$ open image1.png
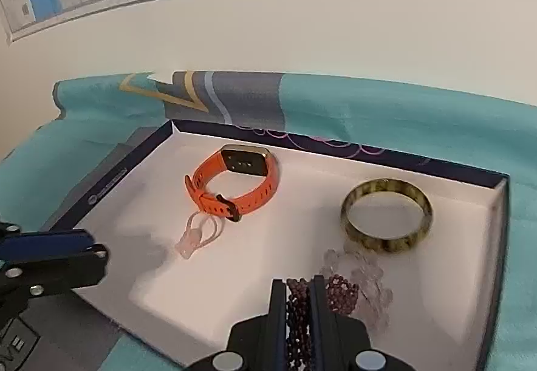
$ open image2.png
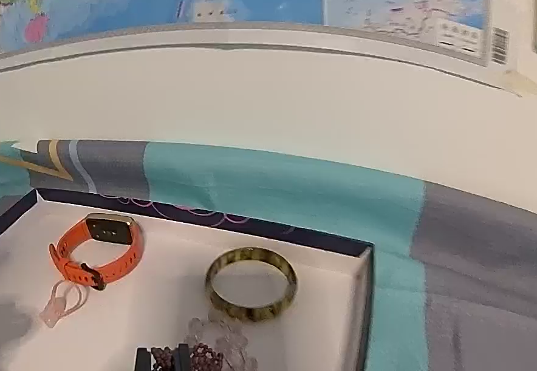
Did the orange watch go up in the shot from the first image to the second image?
No

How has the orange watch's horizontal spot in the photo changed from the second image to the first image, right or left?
Right

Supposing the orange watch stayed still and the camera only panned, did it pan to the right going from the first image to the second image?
Yes

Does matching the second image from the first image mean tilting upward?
Yes

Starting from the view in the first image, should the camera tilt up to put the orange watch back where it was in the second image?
Yes

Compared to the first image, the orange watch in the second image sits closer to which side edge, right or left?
Left

